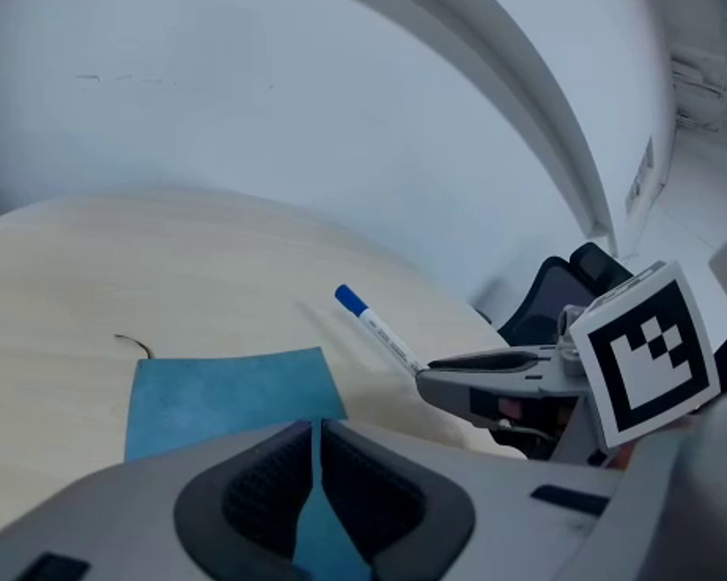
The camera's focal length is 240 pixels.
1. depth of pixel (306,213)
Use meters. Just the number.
0.630
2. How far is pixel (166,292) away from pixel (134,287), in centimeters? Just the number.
3.6
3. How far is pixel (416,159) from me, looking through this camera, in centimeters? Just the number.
70.7
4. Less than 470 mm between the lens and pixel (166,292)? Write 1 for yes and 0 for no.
1
